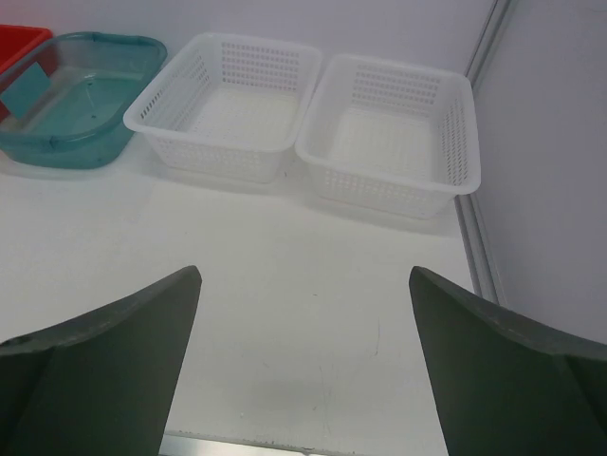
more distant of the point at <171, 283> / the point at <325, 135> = The point at <325, 135>
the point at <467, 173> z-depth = 549 millimetres
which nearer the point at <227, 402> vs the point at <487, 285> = The point at <227, 402>
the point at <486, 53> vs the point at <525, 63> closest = The point at <525, 63>
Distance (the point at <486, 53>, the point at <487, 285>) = 476 millimetres
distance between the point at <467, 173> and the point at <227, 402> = 448 millimetres
